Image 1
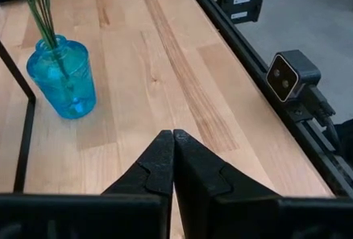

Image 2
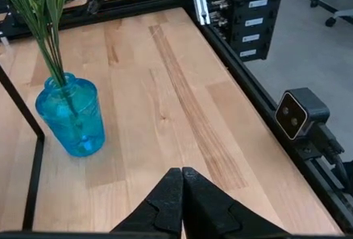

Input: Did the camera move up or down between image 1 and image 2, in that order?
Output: Up
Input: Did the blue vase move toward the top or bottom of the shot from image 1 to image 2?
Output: Bottom
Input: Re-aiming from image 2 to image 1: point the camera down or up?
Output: Down
